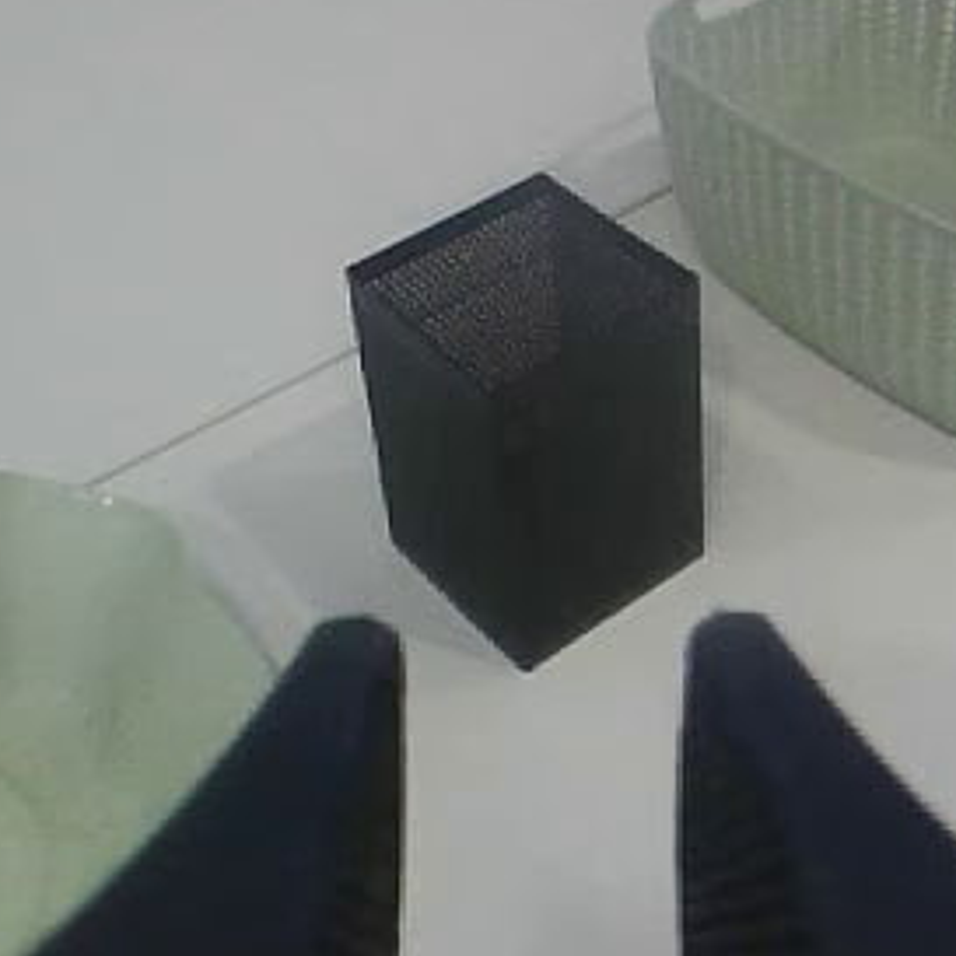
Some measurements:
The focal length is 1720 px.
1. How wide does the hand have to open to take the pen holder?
My estimate is 9.5 cm.
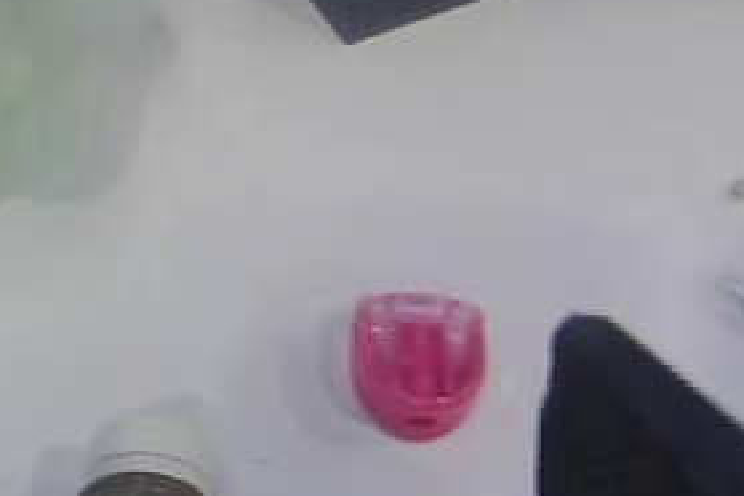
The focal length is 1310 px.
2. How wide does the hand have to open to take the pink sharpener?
My estimate is 3.7 cm.
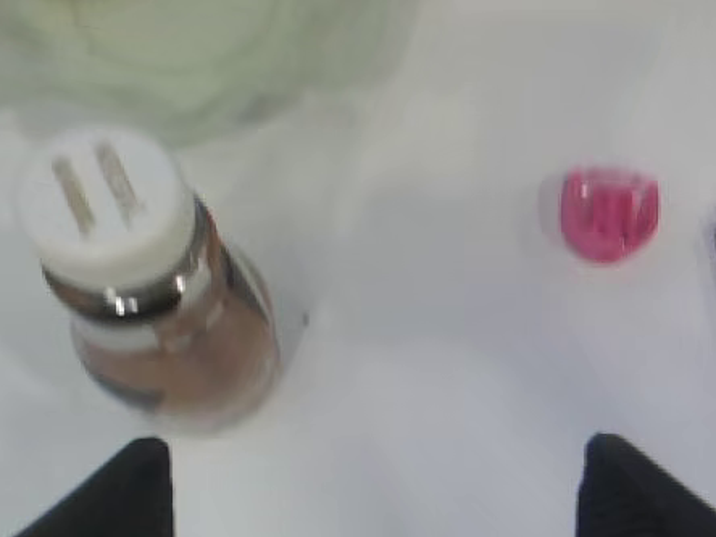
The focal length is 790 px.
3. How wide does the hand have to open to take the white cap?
My estimate is 3.1 cm.
